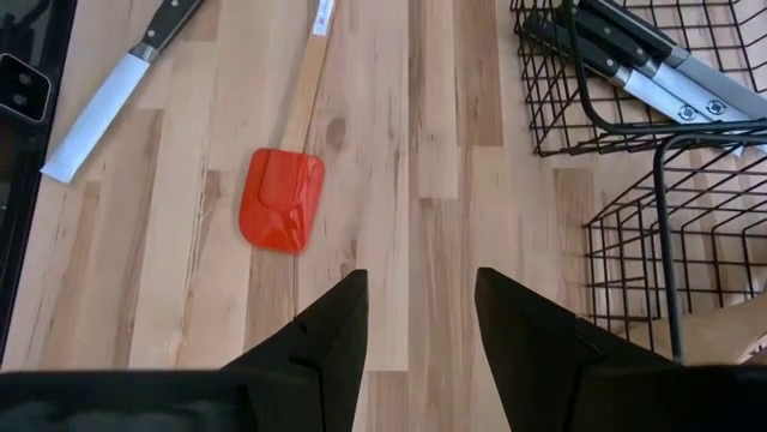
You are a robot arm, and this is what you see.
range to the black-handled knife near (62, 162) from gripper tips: 0.36 m
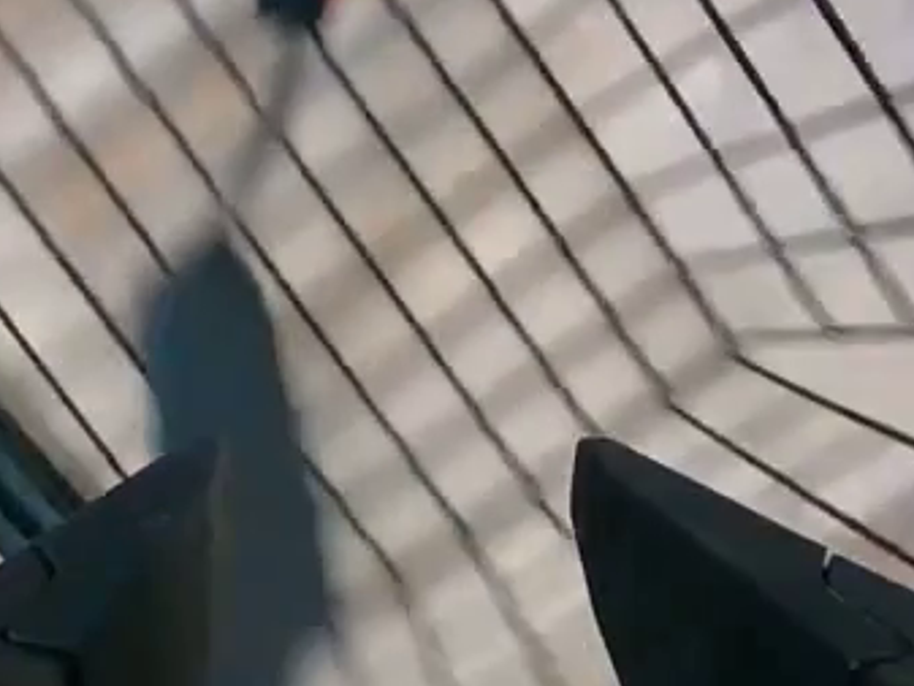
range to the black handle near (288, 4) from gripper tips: 0.20 m
